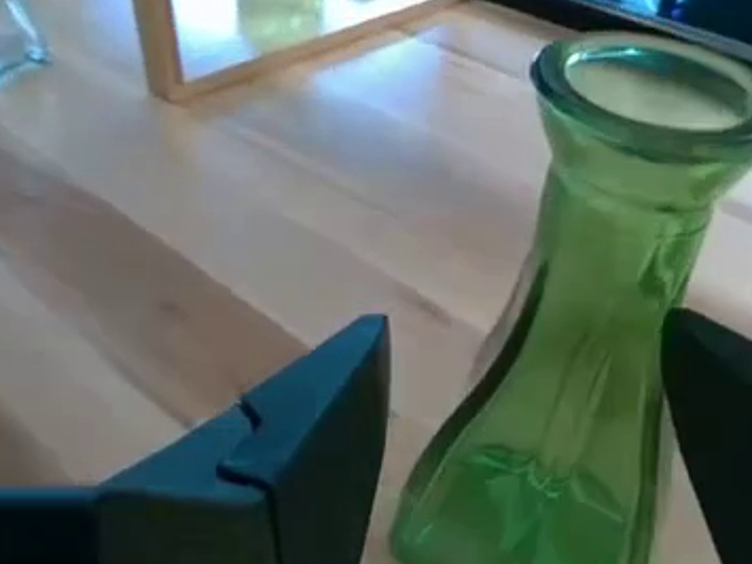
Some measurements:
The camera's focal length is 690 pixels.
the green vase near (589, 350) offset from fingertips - right by 0.9 cm; down by 0.0 cm; back by 0.3 cm
